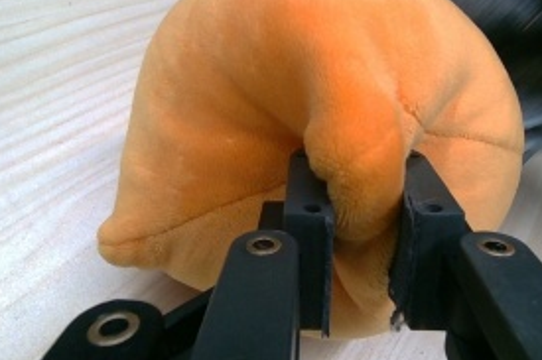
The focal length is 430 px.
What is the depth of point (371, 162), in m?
0.080
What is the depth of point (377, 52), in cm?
8.2
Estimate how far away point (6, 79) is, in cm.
19.1
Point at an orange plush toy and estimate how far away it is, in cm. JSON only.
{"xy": [314, 101], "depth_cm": 8.2}
